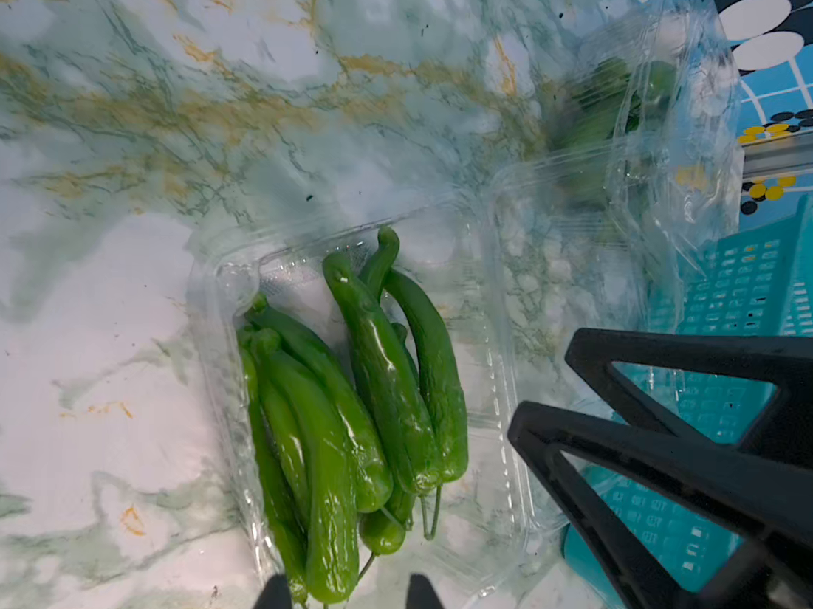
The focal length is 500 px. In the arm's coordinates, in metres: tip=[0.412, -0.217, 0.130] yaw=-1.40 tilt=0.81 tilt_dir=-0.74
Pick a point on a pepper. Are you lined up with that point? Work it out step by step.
Pepper: pixel (381, 362)
Where the gripper would land if lowered straight down: (140, 467)
Error right in the image ≈ 0.089 m
Error up in the image ≈ 0.034 m
Image right, in the arm's axes = (cos(yaw), sin(yaw)) = (cos(-1.40), sin(-1.40)) = (0.170, -0.985)
Image up, in the arm's axes = (-sin(yaw), cos(yaw)) = (0.985, 0.170)
Move = error right · image right + error up · image up = 0.089 · (0.170, -0.985) + 0.034 · (0.985, 0.170) = (0.049, -0.082) m
Goal = tip + move = (0.412, -0.217) + (0.049, -0.082) = (0.461, -0.299) m
Distance to move = √(0.049² + (-0.082)²) = 0.096 m
Lined up (within 0.02 m)? 0.096 ≥ 0.02, so no
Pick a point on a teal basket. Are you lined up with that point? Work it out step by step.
Teal basket: pixel (760, 291)
Where the gripper would land if lowered straight down: (140, 467)
Error right in the image ≈ 0.404 m
Error up in the image ≈ 0.067 m
Image right, in the arm's axes = (cos(yaw), sin(yaw)) = (cos(-1.40), sin(-1.40)) = (0.170, -0.985)
Image up, in the arm's axes = (-sin(yaw), cos(yaw)) = (0.985, 0.170)
Move = error right · image right + error up · image up = 0.404 · (0.170, -0.985) + 0.067 · (0.985, 0.170) = (0.135, -0.387) m
Goal = tip + move = (0.412, -0.217) + (0.135, -0.387) = (0.547, -0.604) m
Distance to move = √(0.135² + (-0.387)²) = 0.410 m
Lined up (within 0.02 m)? 0.410 ≥ 0.02, so no
